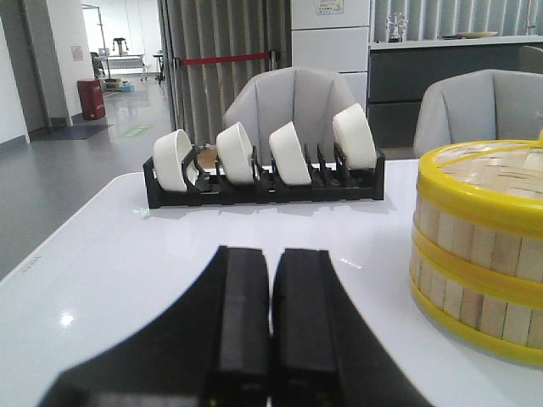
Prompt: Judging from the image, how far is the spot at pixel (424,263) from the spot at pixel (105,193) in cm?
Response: About 61.1 centimeters, straight-line.

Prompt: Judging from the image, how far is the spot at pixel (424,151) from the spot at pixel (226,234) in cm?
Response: About 58.7 centimeters, straight-line.

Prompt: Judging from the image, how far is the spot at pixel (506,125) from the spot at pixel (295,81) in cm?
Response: About 76.5 centimeters, straight-line.

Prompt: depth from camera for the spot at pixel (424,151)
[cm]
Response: 98.6 centimeters or so.

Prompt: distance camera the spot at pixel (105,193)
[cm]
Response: 80.0 centimeters or so.

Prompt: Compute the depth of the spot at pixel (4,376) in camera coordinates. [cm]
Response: About 36.1 centimeters.

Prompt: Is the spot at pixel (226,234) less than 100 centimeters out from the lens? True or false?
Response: true

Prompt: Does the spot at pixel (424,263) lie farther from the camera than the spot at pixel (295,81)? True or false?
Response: false

